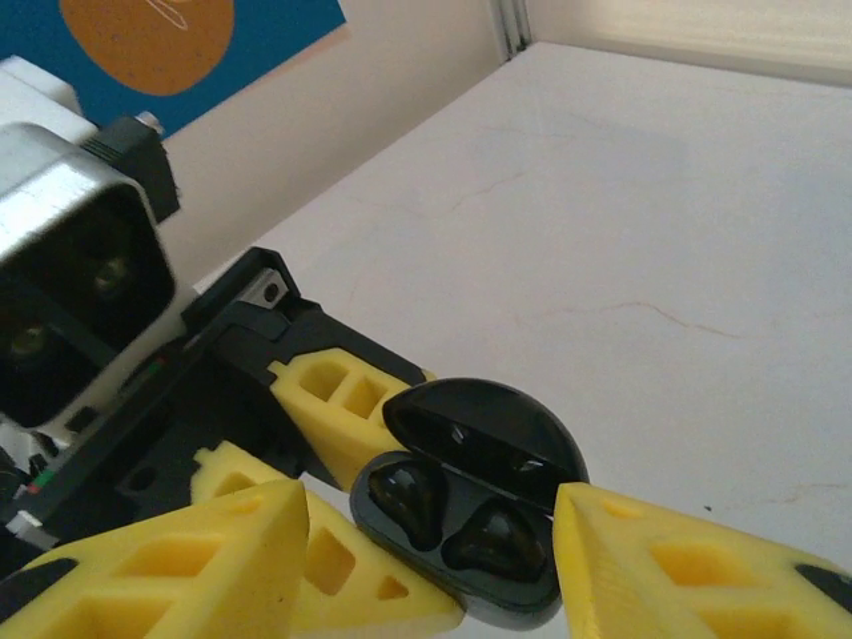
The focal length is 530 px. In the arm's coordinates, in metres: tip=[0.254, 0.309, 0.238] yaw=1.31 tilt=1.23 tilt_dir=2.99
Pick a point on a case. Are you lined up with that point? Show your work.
Case: at (459, 505)
Where the gripper would land if it went straight down: (453, 534)
Error right in the image ≈ 0.001 m
Error up in the image ≈ 0.007 m
Image right, in the arm's axes = (cos(yaw), sin(yaw)) = (cos(1.31), sin(1.31)) = (0.258, 0.966)
Image up, in the arm's axes = (-sin(yaw), cos(yaw)) = (-0.966, 0.258)
Move = error right × image right + error up × image up = 0.001 × (0.258, 0.966) + 0.007 × (-0.966, 0.258) = (-0.007, 0.003) m
Target = tip + move = (0.254, 0.309) + (-0.007, 0.003) = (0.247, 0.312) m
Distance to move = √((-0.007)² + 0.003²) = 0.008 m
Lined up (within 0.02 m)? 0.008 < 0.02, so yes
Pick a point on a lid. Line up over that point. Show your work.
Lid: at (481, 426)
Where the gripper would land if it went straight down: (453, 534)
Error right in the image ≈ 0.010 m
Error up in the image ≈ 0.016 m
Image right, in the arm's axes = (cos(yaw), sin(yaw)) = (cos(1.31), sin(1.31)) = (0.258, 0.966)
Image up, in the arm's axes = (-sin(yaw), cos(yaw)) = (-0.966, 0.258)
Move = error right × image right + error up × image up = 0.010 × (0.258, 0.966) + 0.016 × (-0.966, 0.258) = (-0.013, 0.014) m
Target = tip + move = (0.254, 0.309) + (-0.013, 0.014) = (0.241, 0.323) m
Distance to move = √((-0.013)² + 0.014²) = 0.019 m
Lined up to begin with (within 0.02 m)? 0.019 < 0.02, so yes
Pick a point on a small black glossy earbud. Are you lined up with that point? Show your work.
Small black glossy earbud: at (498, 545)
Where the gripper would land if it went straight down: (453, 534)
Error right in the image ≈ 0.009 m
Error up in the image ≈ -0.003 m
Image right, in the arm's axes = (cos(yaw), sin(yaw)) = (cos(1.31), sin(1.31)) = (0.258, 0.966)
Image up, in the arm's axes = (-sin(yaw), cos(yaw)) = (-0.966, 0.258)
Move = error right × image right + error up × image up = 0.009 × (0.258, 0.966) + (-0.003) × (-0.966, 0.258) = (0.005, 0.008) m
Target = tip + move = (0.254, 0.309) + (0.005, 0.008) = (0.259, 0.317) m
Distance to move = √(0.005² + 0.008²) = 0.009 m
Lined up (within 0.02 m)? 0.009 < 0.02, so yes
